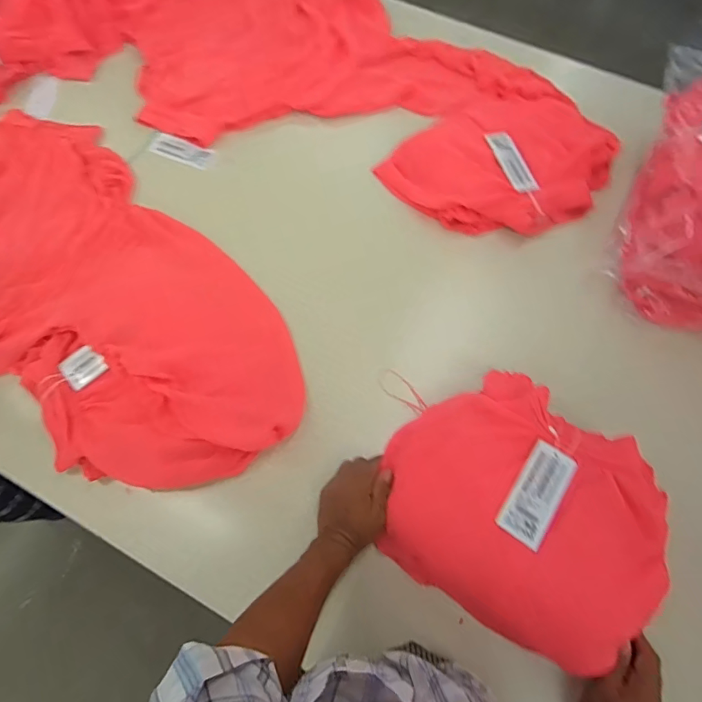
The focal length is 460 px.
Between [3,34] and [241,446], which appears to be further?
[3,34]

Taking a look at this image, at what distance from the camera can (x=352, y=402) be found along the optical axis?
27.42 inches

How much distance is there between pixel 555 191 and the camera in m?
0.79

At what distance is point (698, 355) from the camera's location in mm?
704

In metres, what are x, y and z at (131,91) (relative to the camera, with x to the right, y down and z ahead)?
(-0.421, -0.497, 0.892)

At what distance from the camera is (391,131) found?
0.84 meters

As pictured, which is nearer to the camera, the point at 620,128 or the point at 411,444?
the point at 411,444

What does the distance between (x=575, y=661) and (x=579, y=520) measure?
0.14 metres

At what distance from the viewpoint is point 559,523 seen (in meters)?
0.53

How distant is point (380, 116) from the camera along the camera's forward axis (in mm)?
854

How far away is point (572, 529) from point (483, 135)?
2.124 feet

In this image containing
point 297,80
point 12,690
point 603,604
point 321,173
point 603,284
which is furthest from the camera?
point 12,690

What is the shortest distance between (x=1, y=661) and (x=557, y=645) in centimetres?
133.3

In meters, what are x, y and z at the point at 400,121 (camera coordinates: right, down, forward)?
(0.090, -0.417, 0.845)

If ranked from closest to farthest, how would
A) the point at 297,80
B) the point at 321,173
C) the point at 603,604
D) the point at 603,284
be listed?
the point at 603,604
the point at 603,284
the point at 321,173
the point at 297,80

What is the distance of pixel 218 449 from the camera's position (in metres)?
0.62

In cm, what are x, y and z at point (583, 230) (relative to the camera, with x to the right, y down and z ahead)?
(37.0, -19.3, 74.1)

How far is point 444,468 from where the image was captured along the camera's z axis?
1.851ft

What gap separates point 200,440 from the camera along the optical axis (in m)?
0.61

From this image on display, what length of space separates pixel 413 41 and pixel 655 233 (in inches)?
24.13

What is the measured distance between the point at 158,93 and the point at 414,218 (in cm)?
55.2

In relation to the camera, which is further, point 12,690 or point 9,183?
point 12,690
